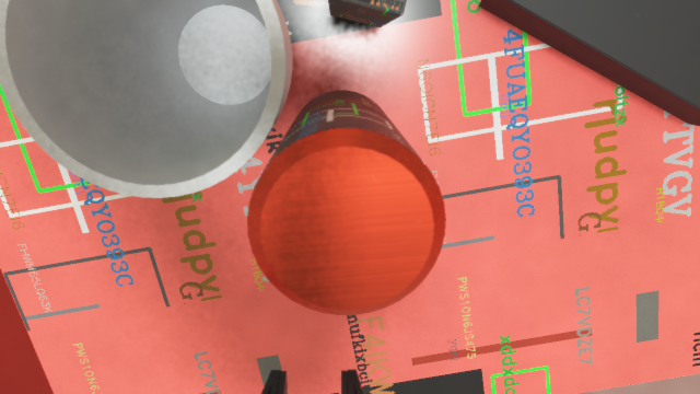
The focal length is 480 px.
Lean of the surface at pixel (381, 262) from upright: 90 deg
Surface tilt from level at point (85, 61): 86 deg
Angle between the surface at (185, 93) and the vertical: 12 deg
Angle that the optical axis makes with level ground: 73 deg
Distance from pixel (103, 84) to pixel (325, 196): 11.0 cm
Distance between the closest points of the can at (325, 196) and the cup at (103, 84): 0.4 cm
